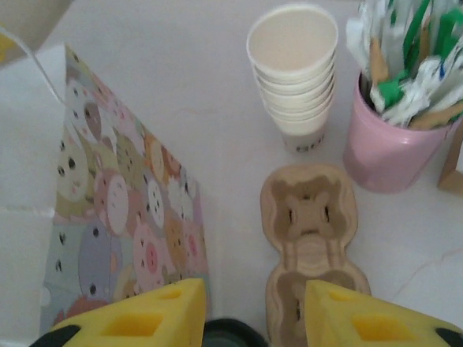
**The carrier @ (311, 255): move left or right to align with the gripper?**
Left.

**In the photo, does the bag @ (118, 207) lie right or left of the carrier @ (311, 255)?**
Left.

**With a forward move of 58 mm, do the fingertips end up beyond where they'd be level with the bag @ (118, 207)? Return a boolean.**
False

